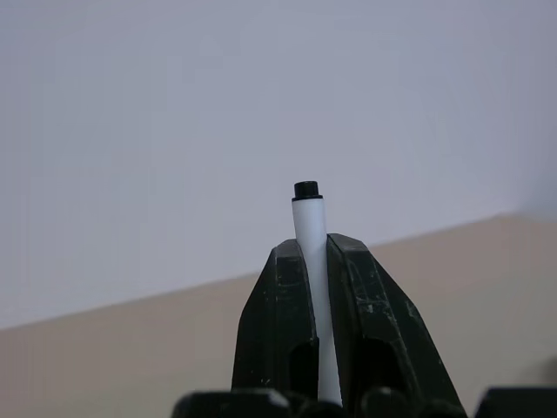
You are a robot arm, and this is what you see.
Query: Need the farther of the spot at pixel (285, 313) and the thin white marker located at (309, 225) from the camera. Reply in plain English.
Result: the thin white marker located at (309, 225)
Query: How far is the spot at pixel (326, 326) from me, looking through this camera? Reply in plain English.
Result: Looks like 8.7 centimeters.
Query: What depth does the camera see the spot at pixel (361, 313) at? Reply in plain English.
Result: It's roughly 6.3 centimeters from the lens.
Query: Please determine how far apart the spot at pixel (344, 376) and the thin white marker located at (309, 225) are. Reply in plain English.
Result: About 3.8 centimeters, straight-line.
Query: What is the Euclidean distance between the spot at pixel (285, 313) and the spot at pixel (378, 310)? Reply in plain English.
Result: roughly 1.7 centimeters
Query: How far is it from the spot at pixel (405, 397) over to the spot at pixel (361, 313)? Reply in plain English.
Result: Looks like 1.5 centimeters.
